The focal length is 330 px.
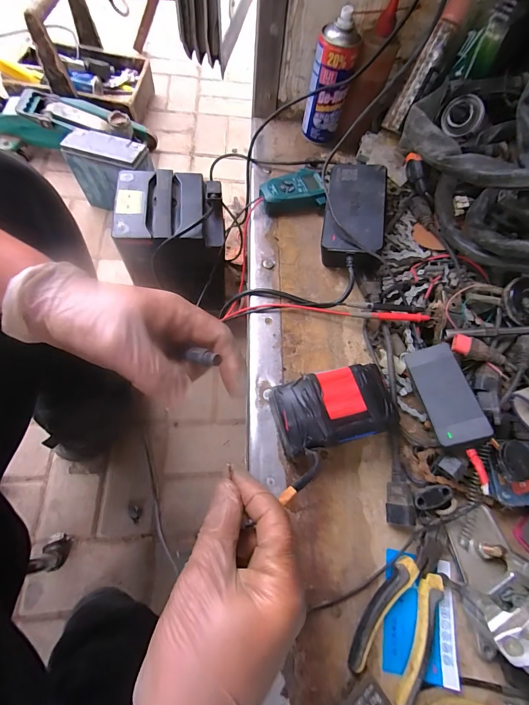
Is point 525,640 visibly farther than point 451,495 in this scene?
No

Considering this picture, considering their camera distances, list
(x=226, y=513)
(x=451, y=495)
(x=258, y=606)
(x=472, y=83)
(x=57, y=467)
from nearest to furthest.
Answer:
1. (x=258, y=606)
2. (x=226, y=513)
3. (x=451, y=495)
4. (x=472, y=83)
5. (x=57, y=467)

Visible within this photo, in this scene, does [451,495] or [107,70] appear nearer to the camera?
[451,495]

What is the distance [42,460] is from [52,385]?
23.2cm

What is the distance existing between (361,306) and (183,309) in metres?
0.286

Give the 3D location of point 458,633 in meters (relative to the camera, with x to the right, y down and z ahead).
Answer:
(0.195, 0.278, 0.347)

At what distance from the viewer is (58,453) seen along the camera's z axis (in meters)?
0.619

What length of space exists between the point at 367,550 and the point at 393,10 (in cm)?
71.7

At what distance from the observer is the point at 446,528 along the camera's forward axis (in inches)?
14.46

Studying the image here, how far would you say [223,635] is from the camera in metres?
0.167

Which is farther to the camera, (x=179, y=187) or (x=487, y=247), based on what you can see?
(x=179, y=187)

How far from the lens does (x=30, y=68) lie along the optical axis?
833 millimetres

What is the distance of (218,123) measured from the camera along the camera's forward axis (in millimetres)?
997

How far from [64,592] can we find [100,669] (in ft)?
0.757

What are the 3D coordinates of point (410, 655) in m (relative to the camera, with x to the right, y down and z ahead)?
(0.137, 0.279, 0.326)

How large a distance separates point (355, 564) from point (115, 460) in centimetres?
47.5

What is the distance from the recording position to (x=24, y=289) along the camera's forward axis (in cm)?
20.3

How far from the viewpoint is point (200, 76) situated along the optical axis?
1070 mm

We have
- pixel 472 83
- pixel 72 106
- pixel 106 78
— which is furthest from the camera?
pixel 106 78

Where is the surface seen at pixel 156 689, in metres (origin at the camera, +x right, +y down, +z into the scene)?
(-0.048, 0.150, 0.163)

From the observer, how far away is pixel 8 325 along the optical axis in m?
0.210

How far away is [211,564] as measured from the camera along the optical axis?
0.617 feet

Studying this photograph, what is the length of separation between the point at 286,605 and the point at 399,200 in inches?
22.26
